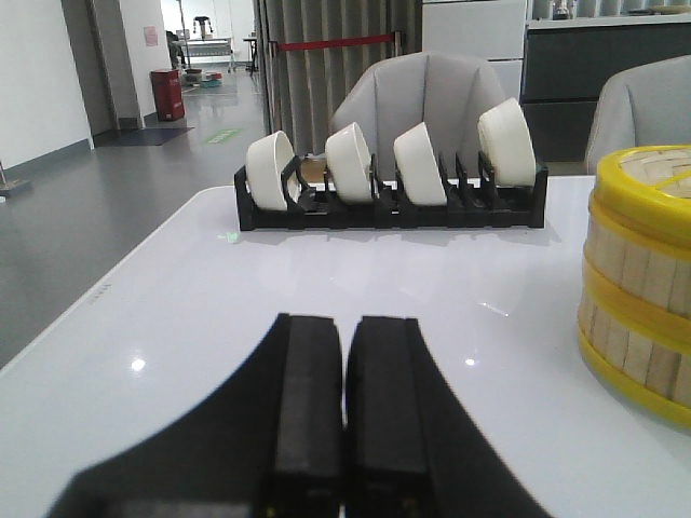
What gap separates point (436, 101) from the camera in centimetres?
154.0

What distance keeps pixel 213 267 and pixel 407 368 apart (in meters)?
0.554

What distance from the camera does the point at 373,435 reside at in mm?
80

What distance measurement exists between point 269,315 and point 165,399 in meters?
0.135

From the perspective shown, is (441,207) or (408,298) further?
(441,207)

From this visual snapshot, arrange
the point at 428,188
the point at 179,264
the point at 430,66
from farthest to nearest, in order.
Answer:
the point at 430,66, the point at 428,188, the point at 179,264

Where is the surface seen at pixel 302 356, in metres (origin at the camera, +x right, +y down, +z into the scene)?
(-0.008, 0.023, 0.098)

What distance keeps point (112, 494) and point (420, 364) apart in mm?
56

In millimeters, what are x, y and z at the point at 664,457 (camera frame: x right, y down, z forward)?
(198, 138, 331)

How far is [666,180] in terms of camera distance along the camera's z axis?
0.355m

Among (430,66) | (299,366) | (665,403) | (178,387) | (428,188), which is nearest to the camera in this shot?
(299,366)

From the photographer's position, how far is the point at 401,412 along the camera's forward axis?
0.085 m

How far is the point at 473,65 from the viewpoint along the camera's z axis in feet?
4.868

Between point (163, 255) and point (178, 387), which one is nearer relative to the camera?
point (178, 387)

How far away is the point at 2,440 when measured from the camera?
37.1 centimetres

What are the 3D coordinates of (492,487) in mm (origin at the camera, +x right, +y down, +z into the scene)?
(19, 33, 70)

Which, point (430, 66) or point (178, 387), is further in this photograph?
point (430, 66)

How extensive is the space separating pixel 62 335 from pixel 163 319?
91mm

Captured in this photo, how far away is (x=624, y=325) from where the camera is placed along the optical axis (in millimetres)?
372

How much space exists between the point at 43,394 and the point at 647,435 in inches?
17.27

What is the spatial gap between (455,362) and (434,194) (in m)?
0.300

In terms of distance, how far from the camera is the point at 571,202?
775 millimetres

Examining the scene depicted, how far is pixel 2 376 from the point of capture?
1.453ft
